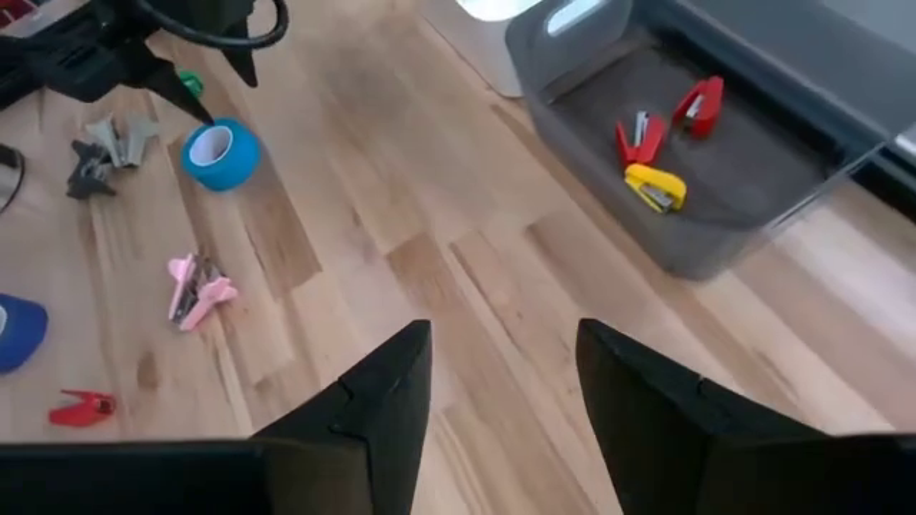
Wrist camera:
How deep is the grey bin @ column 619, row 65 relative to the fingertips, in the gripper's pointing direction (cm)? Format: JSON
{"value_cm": 29.5}
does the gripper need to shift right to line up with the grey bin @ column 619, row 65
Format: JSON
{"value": true}
